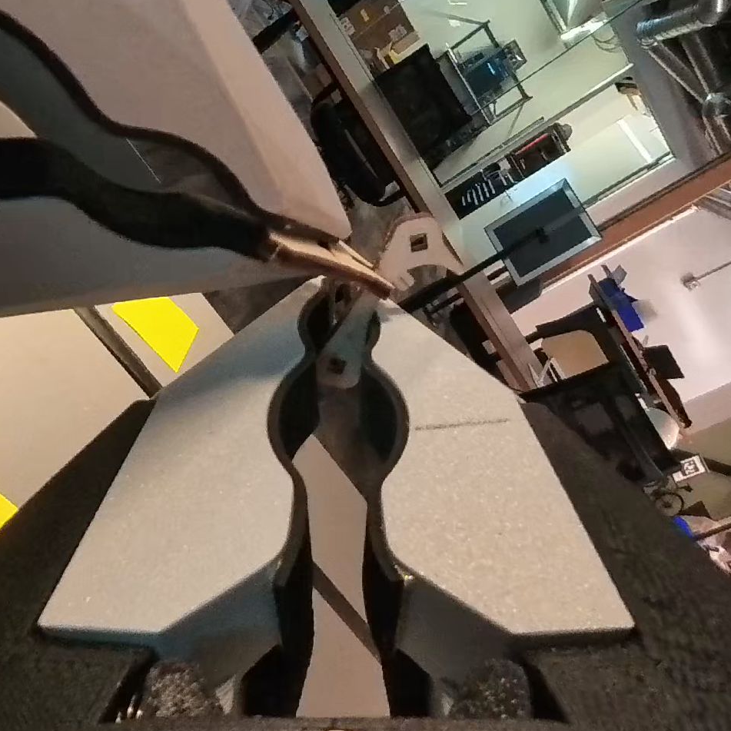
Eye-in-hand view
- Is the spot at pixel (350, 184) at a shallower depth than the spot at pixel (55, 183)? True or false?
- False
- Looking at this photo, what's the depth of the spot at pixel (150, 644), in centimetres? Roughly is fine. Spell it out.
- Six centimetres
- Estimate how far from the lens the spot at pixel (564, 605) is. (Unit: centimetres) Roughly is fine. Spell it out.
- Seven centimetres
- How far back from the lens is the spot at pixel (327, 497), in centimetres? Roughly is fine. Spell it out.
- Sixty-six centimetres
- What's the depth to the spot at pixel (333, 392), in centimetres? Roughly is fine. Spell it out.
- Two hundred twenty-nine centimetres
